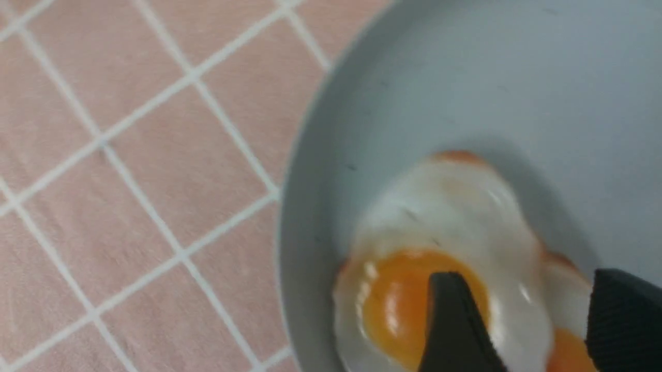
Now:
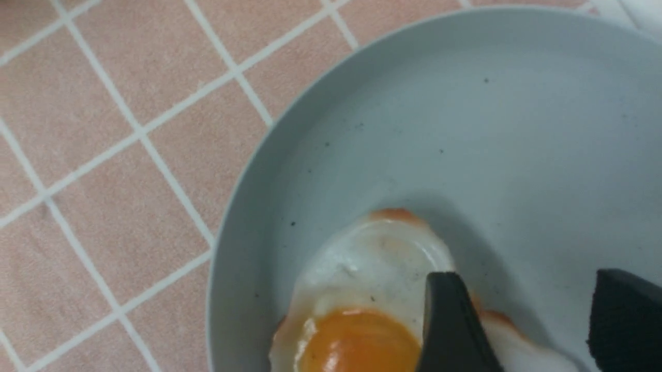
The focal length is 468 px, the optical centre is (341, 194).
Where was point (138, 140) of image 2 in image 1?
[191, 83]
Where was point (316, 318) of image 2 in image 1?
[379, 260]
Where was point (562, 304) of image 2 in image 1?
[625, 244]
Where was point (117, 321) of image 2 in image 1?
[180, 264]
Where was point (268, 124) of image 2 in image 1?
[324, 64]
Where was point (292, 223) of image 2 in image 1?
[352, 167]
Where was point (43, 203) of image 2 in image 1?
[100, 149]
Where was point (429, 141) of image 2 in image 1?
[493, 79]
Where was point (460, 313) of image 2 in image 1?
on the gripper
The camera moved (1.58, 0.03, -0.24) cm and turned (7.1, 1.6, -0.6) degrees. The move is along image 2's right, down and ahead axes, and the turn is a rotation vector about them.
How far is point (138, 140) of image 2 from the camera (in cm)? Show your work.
Match in image 1: (191, 83)
Lens distortion: small
Corrected for the turn = (191, 83) rotated by (-7.1, -1.6, 0.6) degrees = (181, 140)
Disparity in x = 181 - 138 = 43 px
Pixels from centre = 181 - 341 = -160 px
Depth = (focal length * move right - pixels from centre * move ahead) / disparity = (468 * 1.58 - (-160) * (-0.24)) / 43 = (739.44 - 38.4) / 43 = 701.04 / 43 = 16.3 cm
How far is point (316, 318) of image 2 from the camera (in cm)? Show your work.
Match in image 1: (379, 260)
Lens distortion: small
Corrected for the turn = (379, 260) rotated by (-7.1, -1.6, 0.6) degrees = (366, 321)
Disparity in x = 366 - 316 = 50 px
Pixels from centre = 366 - 341 = 25 px
Depth = (focal length * move right - pixels from centre * move ahead) / disparity = (468 * 1.58 - 25 * (-0.24)) / 50 = (739.44 - (-6)) / 50 = 745.44 / 50 = 14.9 cm
